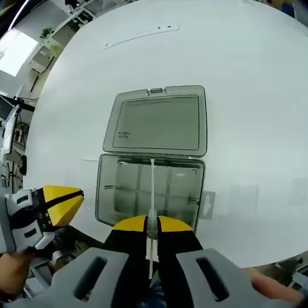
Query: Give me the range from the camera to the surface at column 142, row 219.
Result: 98 mm
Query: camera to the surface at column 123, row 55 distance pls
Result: 308 mm
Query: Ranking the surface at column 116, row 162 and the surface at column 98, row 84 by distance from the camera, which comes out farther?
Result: The surface at column 98, row 84
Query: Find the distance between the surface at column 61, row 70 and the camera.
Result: 456 mm
